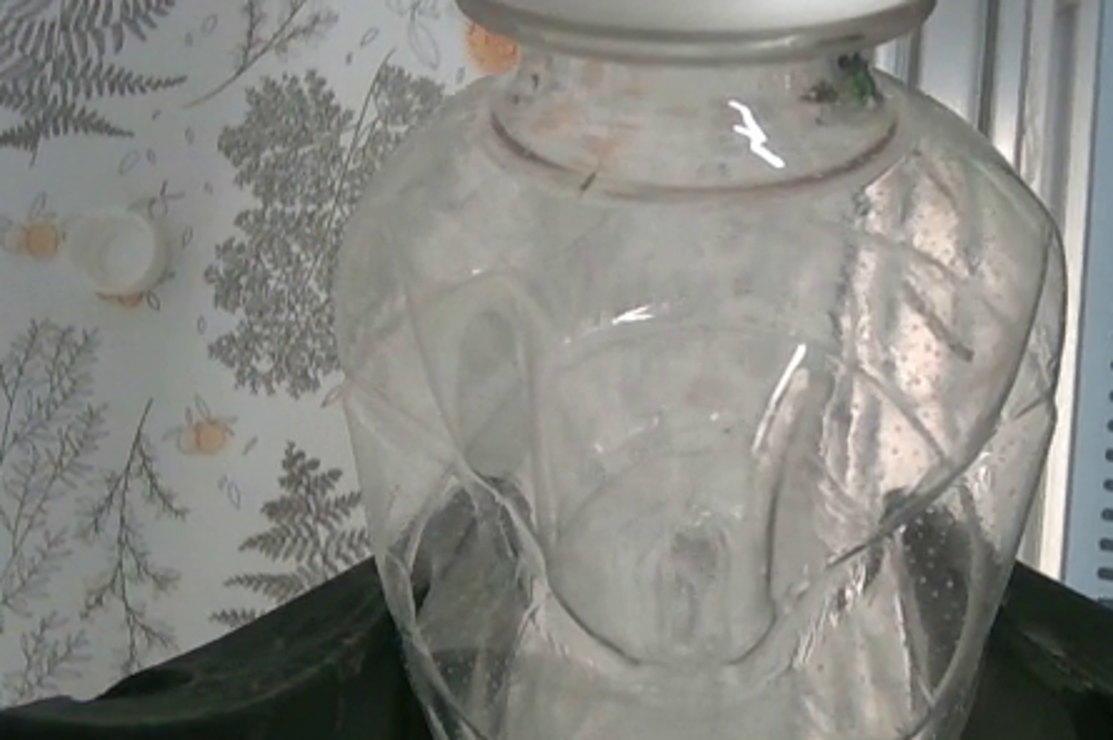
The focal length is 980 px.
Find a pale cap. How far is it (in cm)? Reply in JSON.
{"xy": [111, 251], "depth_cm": 35.0}
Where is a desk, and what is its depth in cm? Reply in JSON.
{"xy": [53, 503], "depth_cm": 33.9}
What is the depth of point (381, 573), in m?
0.093
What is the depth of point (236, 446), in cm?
34.5
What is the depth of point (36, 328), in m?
0.346
